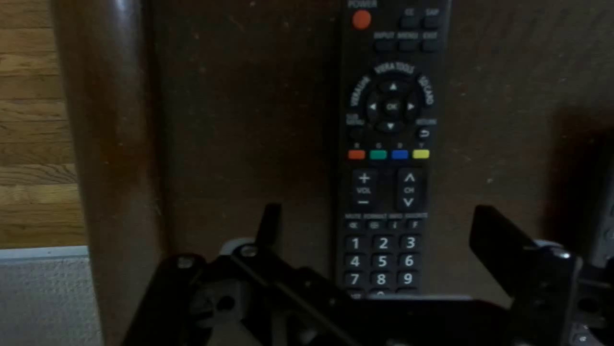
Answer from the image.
1. Range to pixel <252, 174>?
Looks like 20.2 cm.
2. Pixel <168, 231> closer than pixel <114, 64>? True or false?
False
3. Calculate the distance from pixel <259, 151> to pixel <287, 23>.
I get 7.0 cm.
4. If I'm looking through this camera, how far away is pixel <155, 197>?
It's 19.4 cm away.
5. How far back from the lens is pixel <276, 36>?
Estimated at 18.5 cm.
6. Estimate the distance that separates pixel <168, 231> and pixel <155, 197>.
Around 2.4 cm.
7. What depth would a depth sensor at the camera report for pixel <259, 151>?
Depth: 19.9 cm.
